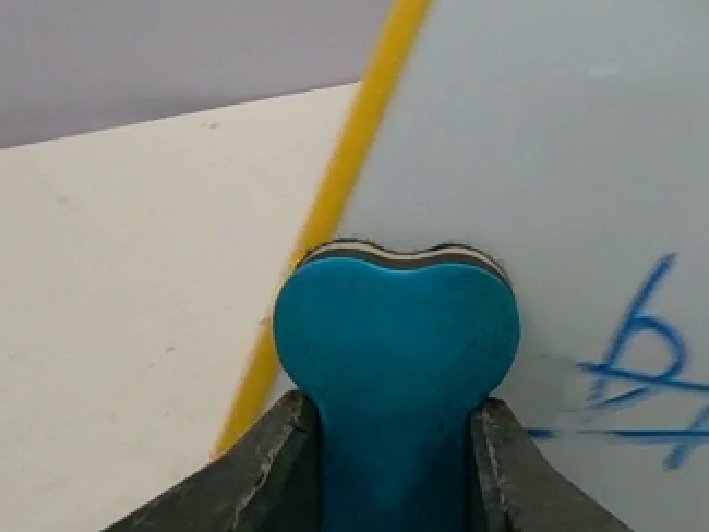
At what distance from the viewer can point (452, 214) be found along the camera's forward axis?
15.5cm

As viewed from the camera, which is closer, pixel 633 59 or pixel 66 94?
pixel 633 59

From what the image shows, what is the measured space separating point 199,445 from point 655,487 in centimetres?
28.9

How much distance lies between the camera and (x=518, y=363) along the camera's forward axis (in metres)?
0.159

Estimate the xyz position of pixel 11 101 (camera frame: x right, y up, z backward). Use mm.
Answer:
(-220, 106, -580)

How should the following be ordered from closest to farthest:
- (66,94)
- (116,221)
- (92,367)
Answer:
(92,367)
(116,221)
(66,94)

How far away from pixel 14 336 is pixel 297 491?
0.375 m

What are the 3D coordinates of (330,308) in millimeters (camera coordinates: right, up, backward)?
(-3, -7, -130)

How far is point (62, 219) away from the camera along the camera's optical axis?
1.740ft

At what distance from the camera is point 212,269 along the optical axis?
512 mm

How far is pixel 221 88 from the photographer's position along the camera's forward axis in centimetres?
65.9

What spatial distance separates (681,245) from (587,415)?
1.45 inches

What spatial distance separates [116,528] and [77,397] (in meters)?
0.357

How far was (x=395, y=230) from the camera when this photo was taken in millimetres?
156

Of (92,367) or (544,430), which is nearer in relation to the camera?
(544,430)

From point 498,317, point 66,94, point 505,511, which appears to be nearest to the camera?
point 505,511

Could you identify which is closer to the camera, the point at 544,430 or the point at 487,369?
the point at 487,369

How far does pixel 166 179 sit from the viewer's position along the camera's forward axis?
1.882ft

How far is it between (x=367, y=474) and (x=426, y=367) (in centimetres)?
1.9

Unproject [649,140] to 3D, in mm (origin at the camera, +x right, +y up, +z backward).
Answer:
(51, 22, -145)

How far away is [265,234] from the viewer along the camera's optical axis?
544mm

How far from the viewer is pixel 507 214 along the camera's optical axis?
153 millimetres

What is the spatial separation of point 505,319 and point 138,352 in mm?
354
